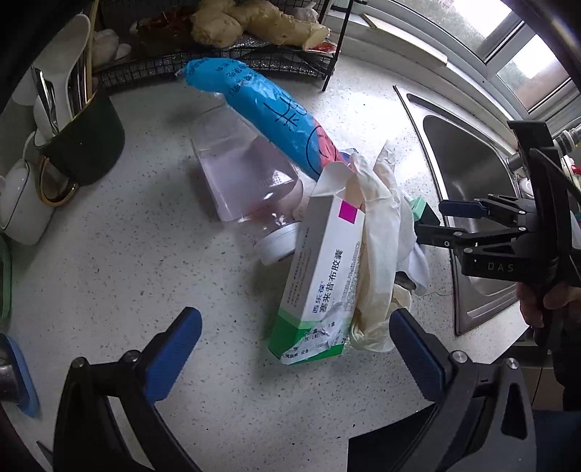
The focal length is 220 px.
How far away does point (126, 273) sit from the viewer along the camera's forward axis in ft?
0.572

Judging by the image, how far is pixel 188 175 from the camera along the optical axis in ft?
0.690

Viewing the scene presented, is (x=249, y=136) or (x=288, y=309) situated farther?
(x=249, y=136)

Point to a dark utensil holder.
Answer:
(84, 145)

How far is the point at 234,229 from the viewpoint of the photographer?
8.20 inches

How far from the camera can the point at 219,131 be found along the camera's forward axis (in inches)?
7.43

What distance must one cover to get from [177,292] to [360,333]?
16.9 cm

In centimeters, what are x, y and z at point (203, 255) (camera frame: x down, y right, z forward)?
(1.0, -8.5, 19.7)

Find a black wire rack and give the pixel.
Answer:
(278, 64)

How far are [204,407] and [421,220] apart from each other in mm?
300

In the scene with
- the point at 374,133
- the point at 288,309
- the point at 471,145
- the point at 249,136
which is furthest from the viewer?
the point at 471,145

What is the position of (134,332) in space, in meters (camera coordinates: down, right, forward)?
(0.087, -0.157, 0.163)

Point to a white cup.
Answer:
(18,203)

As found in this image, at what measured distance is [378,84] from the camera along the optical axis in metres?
0.327

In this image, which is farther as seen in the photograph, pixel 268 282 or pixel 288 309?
pixel 268 282

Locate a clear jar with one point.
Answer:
[247,182]

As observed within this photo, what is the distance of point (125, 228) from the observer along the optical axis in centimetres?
18.3

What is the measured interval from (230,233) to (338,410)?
0.218 m

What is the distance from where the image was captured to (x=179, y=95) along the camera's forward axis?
232mm

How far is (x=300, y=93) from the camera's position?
0.271 meters

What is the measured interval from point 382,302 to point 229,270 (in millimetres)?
137
